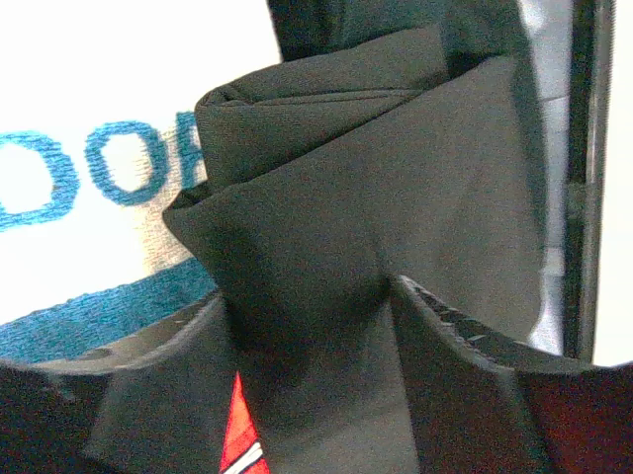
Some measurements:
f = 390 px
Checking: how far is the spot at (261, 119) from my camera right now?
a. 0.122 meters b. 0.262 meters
a
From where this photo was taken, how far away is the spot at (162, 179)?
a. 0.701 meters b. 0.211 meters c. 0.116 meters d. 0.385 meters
c
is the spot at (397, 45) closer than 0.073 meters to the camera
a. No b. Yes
a
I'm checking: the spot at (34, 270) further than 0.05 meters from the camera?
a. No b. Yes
b
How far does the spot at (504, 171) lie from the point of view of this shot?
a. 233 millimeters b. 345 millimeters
a
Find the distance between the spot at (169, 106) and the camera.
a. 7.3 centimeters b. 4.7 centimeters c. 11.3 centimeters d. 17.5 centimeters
c
